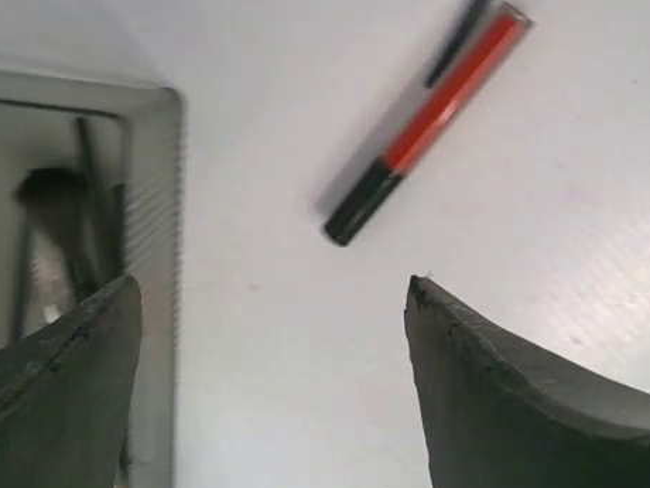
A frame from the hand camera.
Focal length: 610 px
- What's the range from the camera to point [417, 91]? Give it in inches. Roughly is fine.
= 9
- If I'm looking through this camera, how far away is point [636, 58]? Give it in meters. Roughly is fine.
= 0.20
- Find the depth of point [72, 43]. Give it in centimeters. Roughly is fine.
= 24
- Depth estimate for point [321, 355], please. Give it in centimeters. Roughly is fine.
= 28
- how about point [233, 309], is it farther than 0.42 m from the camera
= Nope.
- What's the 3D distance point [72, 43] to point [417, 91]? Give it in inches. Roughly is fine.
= 6
